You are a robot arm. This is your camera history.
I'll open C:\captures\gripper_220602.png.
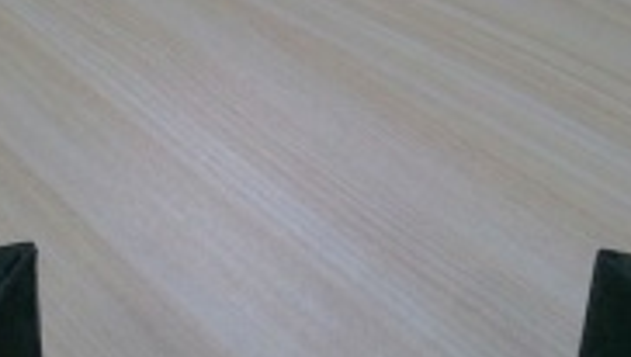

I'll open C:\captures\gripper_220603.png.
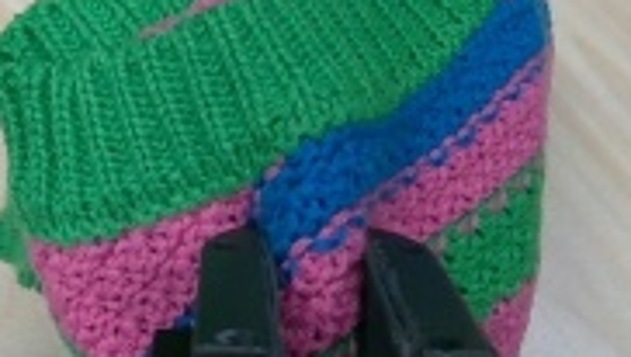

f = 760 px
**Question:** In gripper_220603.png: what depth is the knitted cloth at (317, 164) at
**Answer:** about 9.4 centimetres

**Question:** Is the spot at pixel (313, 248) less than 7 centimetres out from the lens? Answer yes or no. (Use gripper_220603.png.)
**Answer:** no

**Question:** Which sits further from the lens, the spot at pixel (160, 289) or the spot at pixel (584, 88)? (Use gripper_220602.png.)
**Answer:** the spot at pixel (584, 88)

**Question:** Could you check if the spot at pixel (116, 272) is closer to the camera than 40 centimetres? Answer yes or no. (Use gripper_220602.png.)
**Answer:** yes

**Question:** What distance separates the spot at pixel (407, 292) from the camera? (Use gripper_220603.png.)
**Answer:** about 8.2 centimetres

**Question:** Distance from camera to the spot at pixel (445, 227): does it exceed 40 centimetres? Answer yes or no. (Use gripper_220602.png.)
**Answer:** no

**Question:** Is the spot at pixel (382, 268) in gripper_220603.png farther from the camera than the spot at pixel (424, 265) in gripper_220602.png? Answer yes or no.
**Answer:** no

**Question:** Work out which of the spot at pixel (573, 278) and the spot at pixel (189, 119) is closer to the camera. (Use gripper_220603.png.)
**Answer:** the spot at pixel (189, 119)

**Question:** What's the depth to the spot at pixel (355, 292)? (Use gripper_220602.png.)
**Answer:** about 15.9 centimetres

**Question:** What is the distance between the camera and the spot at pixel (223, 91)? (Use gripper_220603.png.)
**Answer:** about 9.7 centimetres

